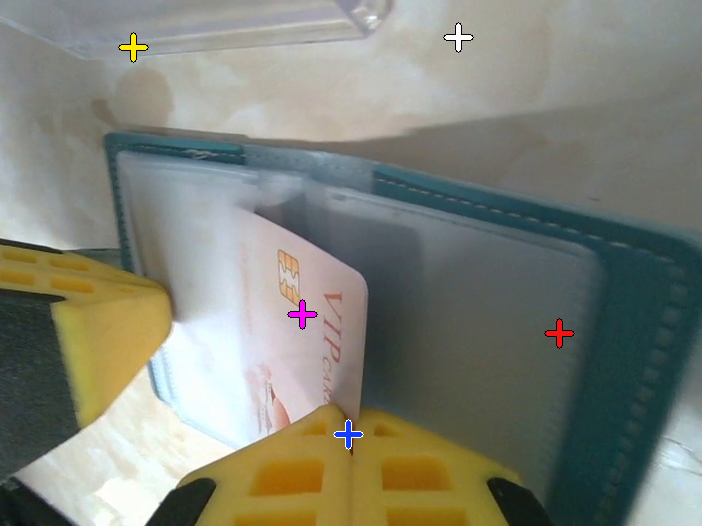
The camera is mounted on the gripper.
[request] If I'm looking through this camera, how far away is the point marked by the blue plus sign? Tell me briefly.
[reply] It's roughly 3.2 inches from the lens.
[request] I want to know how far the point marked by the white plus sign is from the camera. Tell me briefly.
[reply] Roughly 3.1 inches from the viewpoint.
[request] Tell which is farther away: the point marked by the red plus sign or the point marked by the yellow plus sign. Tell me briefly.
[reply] The farther one is the point marked by the yellow plus sign.
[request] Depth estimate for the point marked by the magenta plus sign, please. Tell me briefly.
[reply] Approximately 4.0 inches.
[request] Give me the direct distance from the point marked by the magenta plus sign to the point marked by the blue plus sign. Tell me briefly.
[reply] My estimate is 1.2 inches.
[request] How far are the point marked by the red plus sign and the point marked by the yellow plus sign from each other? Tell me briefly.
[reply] Roughly 5.2 inches.
